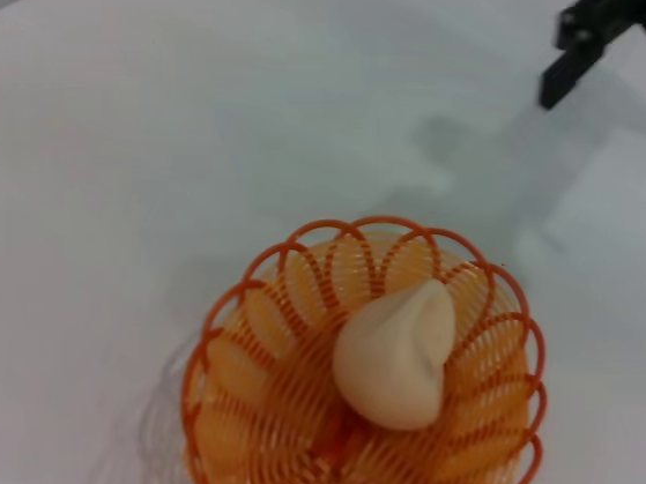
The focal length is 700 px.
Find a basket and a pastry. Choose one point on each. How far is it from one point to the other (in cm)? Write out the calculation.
Basket: at (244, 357), depth ≈ 29.0 cm
Pastry: at (396, 355), depth ≈ 28.0 cm
Difference across the image ≈ 6.2 cm
Depth difference = 29.0 − 28.0 = 1.0 cm
Distance = √(difference across the image² + depth difference²) = √(6.2² + 1.0²) = 6.3 cm
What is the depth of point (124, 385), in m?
0.299
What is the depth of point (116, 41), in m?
0.452
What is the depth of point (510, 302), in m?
0.345
